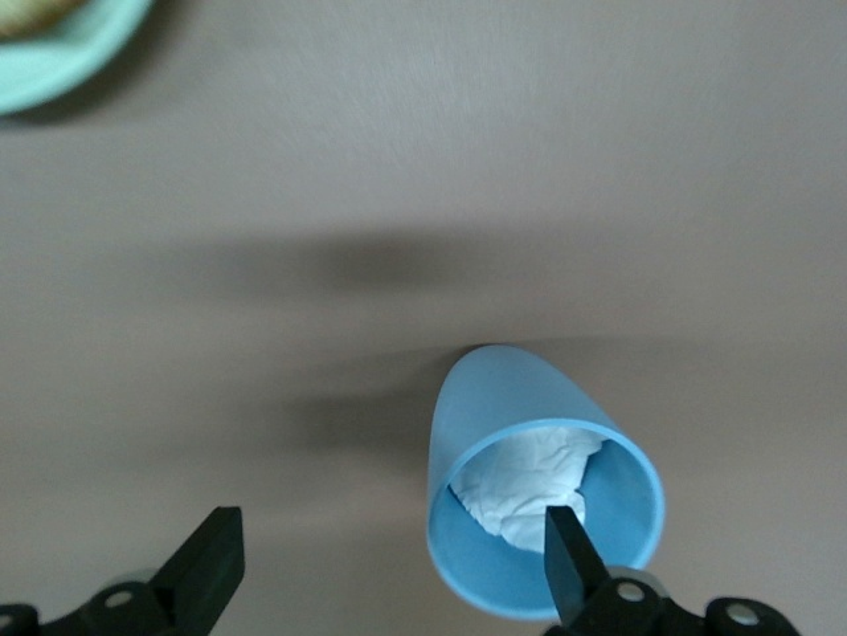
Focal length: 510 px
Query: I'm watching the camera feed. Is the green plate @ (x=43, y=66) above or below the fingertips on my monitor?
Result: above
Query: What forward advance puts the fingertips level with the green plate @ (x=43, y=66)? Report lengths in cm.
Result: 4.7 cm
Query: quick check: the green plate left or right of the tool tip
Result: left
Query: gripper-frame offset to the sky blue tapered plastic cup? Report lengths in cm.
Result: 3.8 cm right, 3.4 cm up, 3.1 cm forward
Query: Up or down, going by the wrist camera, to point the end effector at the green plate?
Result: up
